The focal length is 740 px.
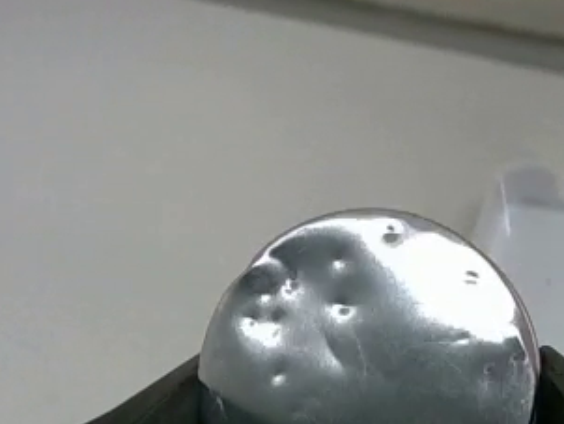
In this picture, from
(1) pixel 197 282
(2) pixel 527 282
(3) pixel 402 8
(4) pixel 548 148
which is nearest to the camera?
(2) pixel 527 282

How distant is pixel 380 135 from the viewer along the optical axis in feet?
1.255

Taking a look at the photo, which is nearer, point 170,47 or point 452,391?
point 452,391

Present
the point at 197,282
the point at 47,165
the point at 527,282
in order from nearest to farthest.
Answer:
1. the point at 527,282
2. the point at 197,282
3. the point at 47,165

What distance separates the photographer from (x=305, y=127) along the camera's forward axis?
39.8cm

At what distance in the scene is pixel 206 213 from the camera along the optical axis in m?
0.395

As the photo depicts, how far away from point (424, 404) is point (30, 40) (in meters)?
0.438

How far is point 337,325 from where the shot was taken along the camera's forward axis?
0.371 feet

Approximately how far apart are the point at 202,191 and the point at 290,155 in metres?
0.050

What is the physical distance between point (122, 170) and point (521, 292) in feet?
0.743

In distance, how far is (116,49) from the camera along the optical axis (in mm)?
463

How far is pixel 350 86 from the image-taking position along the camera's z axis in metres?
0.401

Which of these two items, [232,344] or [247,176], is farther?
[247,176]

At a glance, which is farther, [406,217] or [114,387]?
[114,387]

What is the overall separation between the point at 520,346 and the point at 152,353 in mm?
285

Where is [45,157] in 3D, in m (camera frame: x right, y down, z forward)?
(-0.131, -0.029, 0.444)

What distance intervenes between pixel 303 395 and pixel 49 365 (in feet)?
0.997

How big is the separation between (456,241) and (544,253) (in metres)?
0.228

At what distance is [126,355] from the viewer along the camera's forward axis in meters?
0.375

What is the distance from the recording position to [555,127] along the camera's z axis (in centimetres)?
35.3

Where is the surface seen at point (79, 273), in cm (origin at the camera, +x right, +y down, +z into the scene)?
(-10.4, 3.3, 40.4)

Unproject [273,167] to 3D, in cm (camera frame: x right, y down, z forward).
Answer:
(-0.3, -2.3, 39.4)

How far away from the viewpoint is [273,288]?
0.390ft
